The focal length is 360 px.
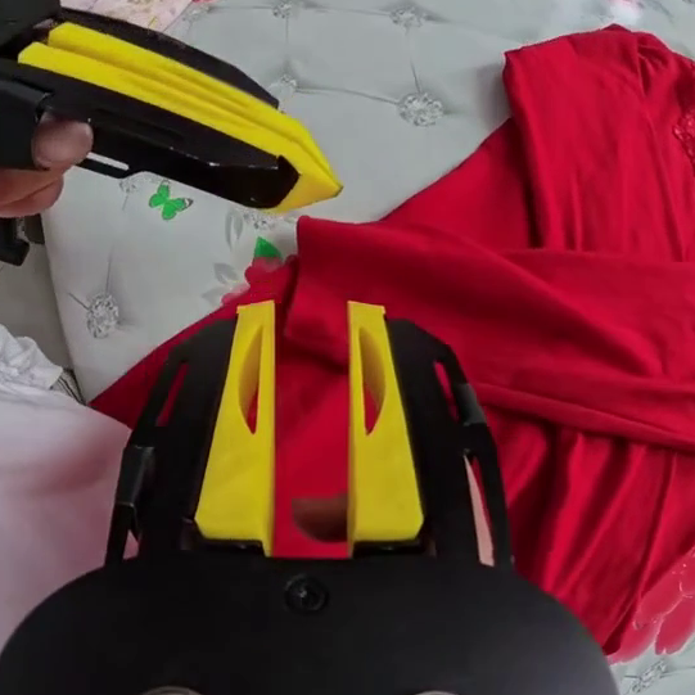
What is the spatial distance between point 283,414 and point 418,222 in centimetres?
12.9

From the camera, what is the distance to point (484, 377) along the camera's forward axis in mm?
178

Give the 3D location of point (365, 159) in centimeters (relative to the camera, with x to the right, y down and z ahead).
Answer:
(1.4, -11.9, 21.3)

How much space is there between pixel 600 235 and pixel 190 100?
0.717 ft

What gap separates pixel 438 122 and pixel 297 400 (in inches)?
7.86

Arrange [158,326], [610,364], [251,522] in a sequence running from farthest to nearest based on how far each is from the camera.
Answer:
[158,326]
[610,364]
[251,522]

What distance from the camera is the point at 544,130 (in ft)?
0.610

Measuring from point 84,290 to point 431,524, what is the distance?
27.2 centimetres

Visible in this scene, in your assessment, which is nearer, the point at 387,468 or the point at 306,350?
the point at 387,468

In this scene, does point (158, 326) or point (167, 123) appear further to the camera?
point (158, 326)

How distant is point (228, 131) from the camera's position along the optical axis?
88 mm

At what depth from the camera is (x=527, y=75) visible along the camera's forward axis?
189 millimetres

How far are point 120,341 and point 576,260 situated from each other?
0.284 metres

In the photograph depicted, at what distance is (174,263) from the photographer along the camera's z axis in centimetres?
21.6

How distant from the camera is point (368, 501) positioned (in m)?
0.067

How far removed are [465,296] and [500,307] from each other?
1.9cm

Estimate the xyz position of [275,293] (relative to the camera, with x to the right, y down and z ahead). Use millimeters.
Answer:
(-41, -31, 204)

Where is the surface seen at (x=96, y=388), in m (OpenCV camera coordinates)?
(-0.168, 0.031, 0.206)

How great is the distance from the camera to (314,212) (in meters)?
0.214

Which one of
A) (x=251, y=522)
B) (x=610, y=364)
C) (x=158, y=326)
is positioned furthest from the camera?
(x=158, y=326)

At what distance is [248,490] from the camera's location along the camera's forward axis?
66 mm

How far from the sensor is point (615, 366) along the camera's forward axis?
0.555 feet
